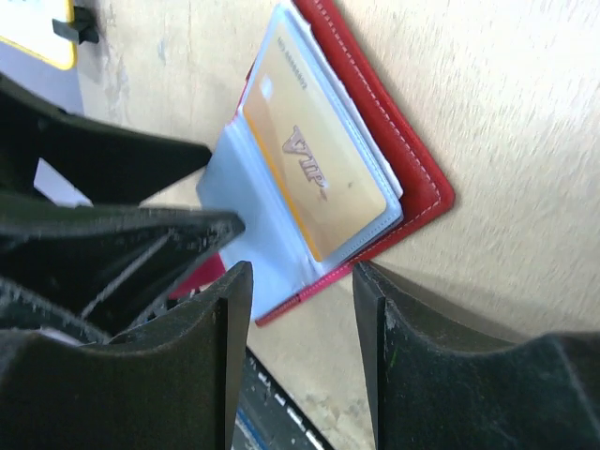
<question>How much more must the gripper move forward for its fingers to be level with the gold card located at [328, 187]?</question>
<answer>roughly 21 mm</answer>
